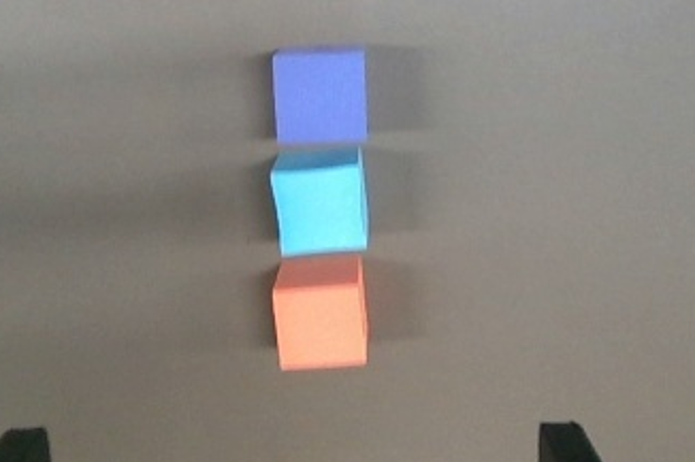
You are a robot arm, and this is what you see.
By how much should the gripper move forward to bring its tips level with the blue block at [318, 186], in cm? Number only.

41.6

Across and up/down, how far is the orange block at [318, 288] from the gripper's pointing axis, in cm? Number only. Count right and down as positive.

-0.8, 9.7

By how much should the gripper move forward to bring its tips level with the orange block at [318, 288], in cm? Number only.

41.7

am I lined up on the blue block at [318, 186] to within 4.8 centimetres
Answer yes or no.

Yes

